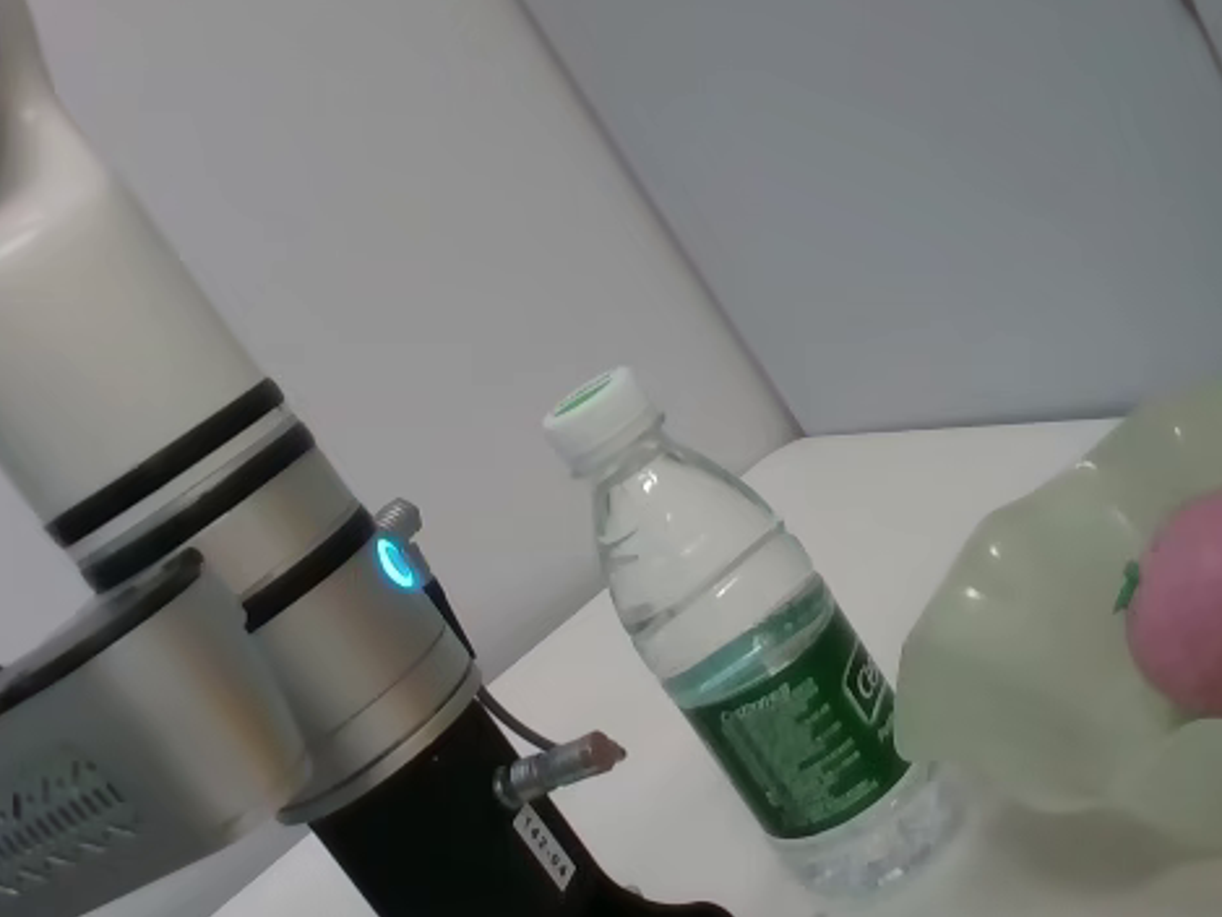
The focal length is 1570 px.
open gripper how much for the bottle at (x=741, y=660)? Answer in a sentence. The bottle at (x=741, y=660) has a width of 58 millimetres.
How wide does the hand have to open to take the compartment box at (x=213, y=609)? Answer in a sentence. The camera can't see the compartment box from here.
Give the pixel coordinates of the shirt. I can't tell, because I don't see any shirt.
